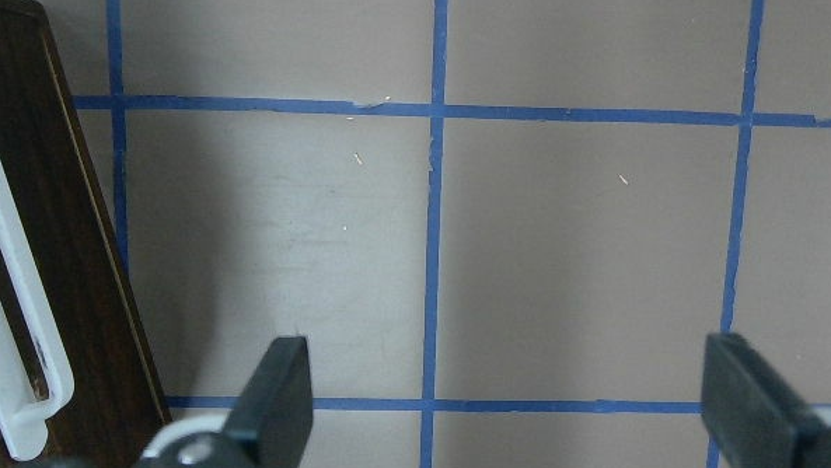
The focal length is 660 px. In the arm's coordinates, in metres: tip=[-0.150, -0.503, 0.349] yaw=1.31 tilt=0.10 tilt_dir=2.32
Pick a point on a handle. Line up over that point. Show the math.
Handle: at (21, 414)
Spot straight below the gripper: (459, 191)
Error right in the image ≈ -0.233 m
Error up in the image ≈ -0.090 m
Image right, in the arm's axes = (cos(yaw), sin(yaw)) = (cos(1.31), sin(1.31)) = (0.258, 0.966)
Image up, in the arm's axes = (-sin(yaw), cos(yaw)) = (-0.966, 0.258)
Move = error right * image right + error up * image up = -0.233 * (0.258, 0.966) + (-0.090) * (-0.966, 0.258) = (0.027, -0.248) m
Goal = tip + move = (-0.150, -0.503) + (0.027, -0.248) = (-0.123, -0.751) m
Distance to move = sqrt(0.027^2 + (-0.248)^2) = 0.249 m
Already lined up (within 0.02 m)? 0.249 >= 0.02, so no
